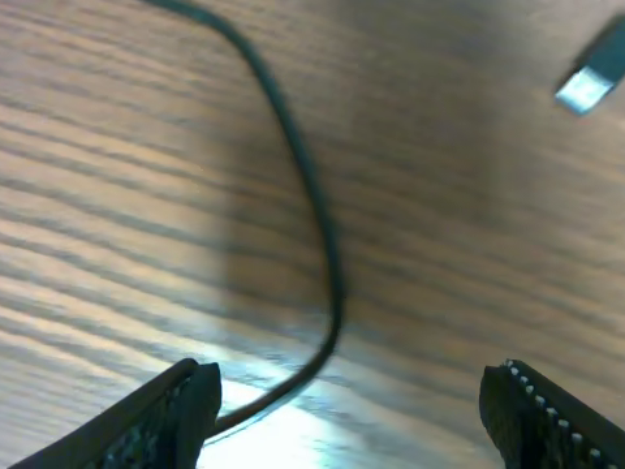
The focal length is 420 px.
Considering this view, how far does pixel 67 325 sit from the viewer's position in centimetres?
15.4

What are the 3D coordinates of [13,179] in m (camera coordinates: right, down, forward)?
(-0.103, -0.019, 0.156)

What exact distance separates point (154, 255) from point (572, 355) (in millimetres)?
156

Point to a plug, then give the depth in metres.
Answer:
(598, 72), 0.145 metres

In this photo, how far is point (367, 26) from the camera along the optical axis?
0.502 feet

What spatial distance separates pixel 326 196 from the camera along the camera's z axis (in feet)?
0.499

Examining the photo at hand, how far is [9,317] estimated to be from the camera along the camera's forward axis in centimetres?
15.5

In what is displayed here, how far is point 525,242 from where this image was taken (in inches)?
5.88

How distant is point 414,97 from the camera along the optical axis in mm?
152

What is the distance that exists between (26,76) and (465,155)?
0.158 meters

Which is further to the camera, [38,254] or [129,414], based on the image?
[38,254]

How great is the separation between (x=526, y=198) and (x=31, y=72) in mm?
182

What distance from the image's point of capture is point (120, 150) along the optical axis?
155 mm

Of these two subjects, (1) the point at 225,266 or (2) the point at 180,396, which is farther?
(1) the point at 225,266

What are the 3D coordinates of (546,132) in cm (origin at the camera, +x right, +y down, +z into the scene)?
(8.7, -3.8, 15.0)

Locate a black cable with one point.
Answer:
(320, 209)

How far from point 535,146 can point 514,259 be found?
43 millimetres

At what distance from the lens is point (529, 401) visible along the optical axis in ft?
0.257
